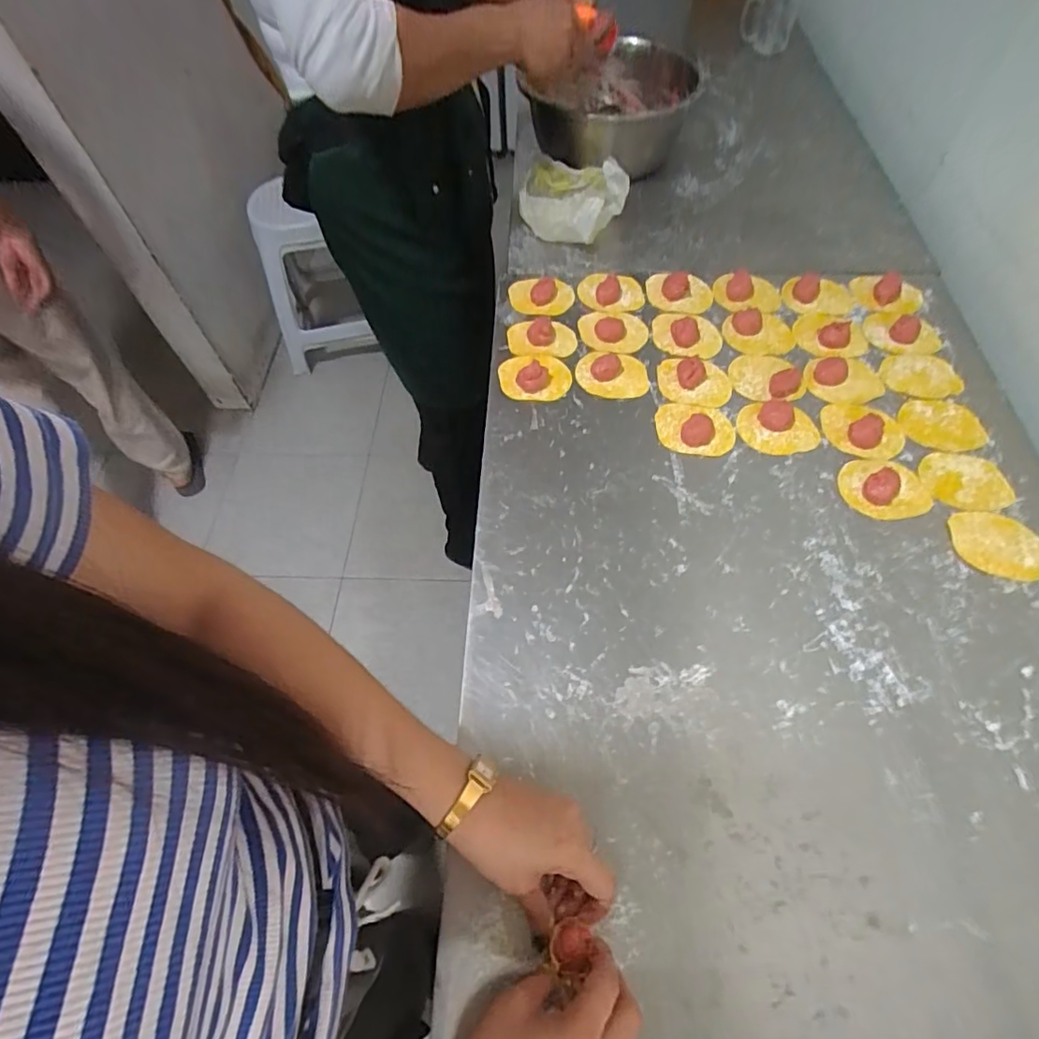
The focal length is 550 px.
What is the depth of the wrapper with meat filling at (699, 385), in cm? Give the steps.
Opposite edges: (656, 375), (732, 387)
Physical span: about 9.2 cm
Apparent span = sqrt((732 - 656)^2 + (387 - 375)^2) = 77 px
Depth = focal length * physical span / apparent span = 550 * 9.2 / 77 = 65.7 cm
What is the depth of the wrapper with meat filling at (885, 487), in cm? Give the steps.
Opposite edges: (837, 490), (929, 490)
Physical span: about 9.6 cm
Apparent span = 929 - 837 = 92 px
Depth = focal length * physical span / apparent span = 550 * 9.6 / 92 = 57.4 cm
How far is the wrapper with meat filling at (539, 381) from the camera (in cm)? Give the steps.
Opposite edges: (498, 378), (572, 378)
Physical span: about 9.0 cm
Apparent span = 572 - 498 = 74 px
Depth = focal length * physical span / apparent span = 550 * 9.0 / 74 = 66.9 cm
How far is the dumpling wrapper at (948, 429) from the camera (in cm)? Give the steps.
Opposite edges: (899, 425), (983, 426)
Physical span: about 9.5 cm
Apparent span = sqrt((983 - 899)^2 + (426 - 425)^2) = 84 px
Depth = focal length * physical span / apparent span = 550 * 9.5 / 84 = 62.2 cm
